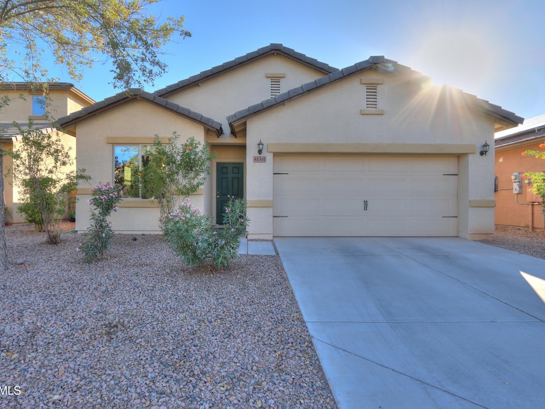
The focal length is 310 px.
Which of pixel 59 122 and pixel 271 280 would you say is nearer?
pixel 271 280

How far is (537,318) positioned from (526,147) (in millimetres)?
9792

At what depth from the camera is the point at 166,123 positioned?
348 inches

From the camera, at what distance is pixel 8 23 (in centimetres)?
584

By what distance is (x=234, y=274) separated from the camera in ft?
17.2

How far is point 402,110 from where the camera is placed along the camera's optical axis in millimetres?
8621

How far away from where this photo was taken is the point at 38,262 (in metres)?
5.73

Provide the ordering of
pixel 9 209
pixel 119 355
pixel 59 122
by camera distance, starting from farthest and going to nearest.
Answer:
pixel 9 209 > pixel 59 122 > pixel 119 355

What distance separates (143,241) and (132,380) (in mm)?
5770

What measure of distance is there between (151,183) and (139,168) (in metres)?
1.34

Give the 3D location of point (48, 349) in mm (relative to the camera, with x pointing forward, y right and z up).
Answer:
(2881, -2152, -1391)

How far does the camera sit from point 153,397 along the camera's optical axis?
236cm

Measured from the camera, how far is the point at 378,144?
28.2 feet

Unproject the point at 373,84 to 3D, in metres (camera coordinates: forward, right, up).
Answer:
(8.52, 2.72, 3.26)

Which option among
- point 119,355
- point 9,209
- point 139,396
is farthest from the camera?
point 9,209

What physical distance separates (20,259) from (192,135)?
16.6 ft

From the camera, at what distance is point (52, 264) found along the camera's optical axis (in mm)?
5643

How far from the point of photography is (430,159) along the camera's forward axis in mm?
9046

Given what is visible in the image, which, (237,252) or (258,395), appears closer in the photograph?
(258,395)

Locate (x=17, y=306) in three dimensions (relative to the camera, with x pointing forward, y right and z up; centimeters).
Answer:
(370, -317, -127)

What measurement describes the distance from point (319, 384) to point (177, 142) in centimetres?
767

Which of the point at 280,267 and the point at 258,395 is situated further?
the point at 280,267

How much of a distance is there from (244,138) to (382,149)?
13.4 feet
